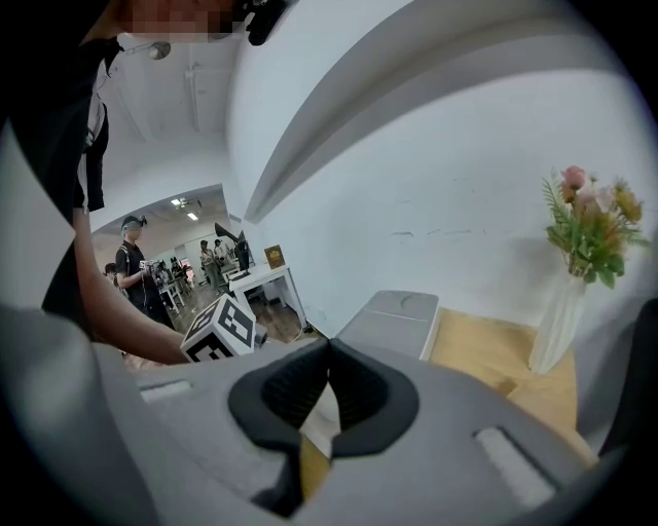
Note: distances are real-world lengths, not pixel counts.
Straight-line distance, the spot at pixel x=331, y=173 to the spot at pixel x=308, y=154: 22.0 cm.
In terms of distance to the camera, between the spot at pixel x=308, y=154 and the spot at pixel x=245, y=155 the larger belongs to the spot at pixel x=245, y=155.
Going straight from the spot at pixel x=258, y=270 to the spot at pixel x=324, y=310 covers 105.1 cm.
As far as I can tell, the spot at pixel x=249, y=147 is 100.1 cm from the camera.
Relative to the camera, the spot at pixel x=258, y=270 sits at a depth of 182.5 cm.
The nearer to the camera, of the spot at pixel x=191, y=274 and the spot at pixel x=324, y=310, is the spot at pixel x=324, y=310.
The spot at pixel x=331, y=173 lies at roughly 65.5 cm from the camera.
